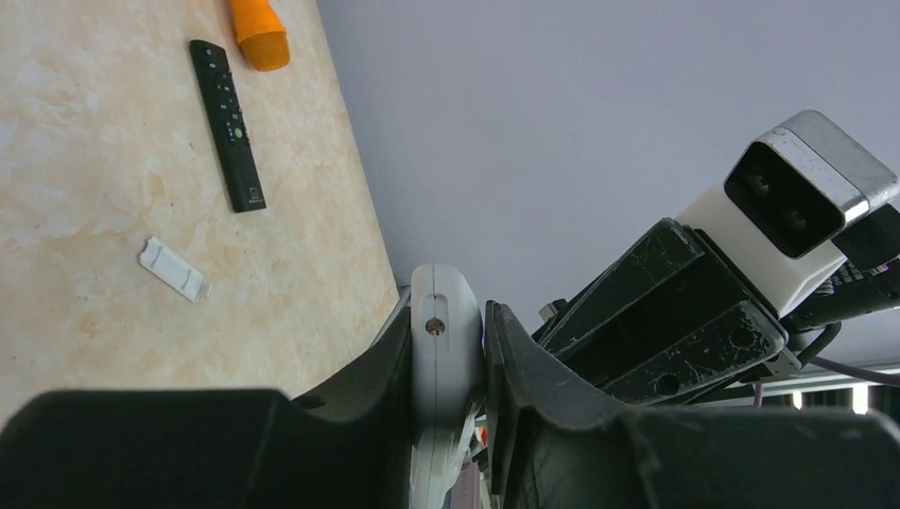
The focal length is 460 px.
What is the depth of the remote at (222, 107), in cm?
39.7
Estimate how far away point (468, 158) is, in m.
0.770
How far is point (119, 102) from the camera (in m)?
0.315
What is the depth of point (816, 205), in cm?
15.5
